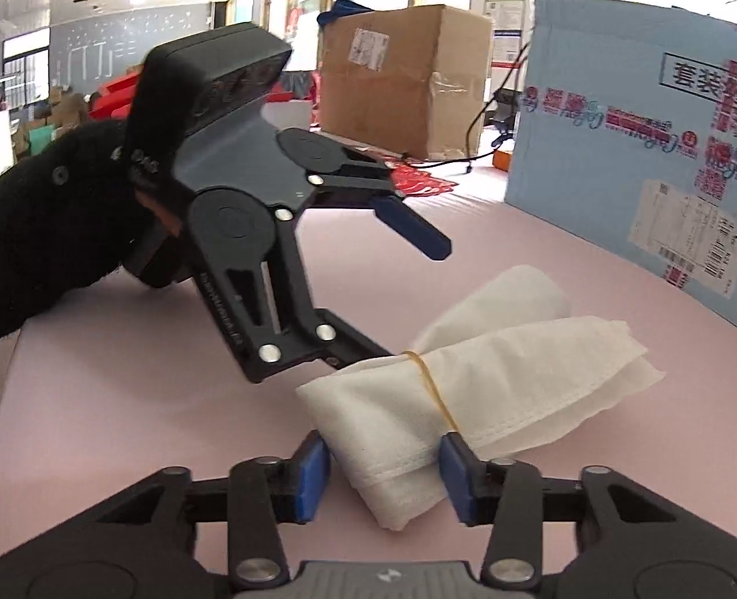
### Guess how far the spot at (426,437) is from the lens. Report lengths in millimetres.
Approximately 130 mm.

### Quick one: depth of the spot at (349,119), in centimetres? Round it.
The camera is 86 cm from the spot at (349,119).

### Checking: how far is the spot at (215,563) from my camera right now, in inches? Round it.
The spot at (215,563) sits about 4 in away.

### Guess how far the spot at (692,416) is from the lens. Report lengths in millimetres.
Depth: 197 mm.

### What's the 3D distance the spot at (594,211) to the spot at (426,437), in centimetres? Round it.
Around 39 cm, point to point.

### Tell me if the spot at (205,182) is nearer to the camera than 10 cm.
Nope

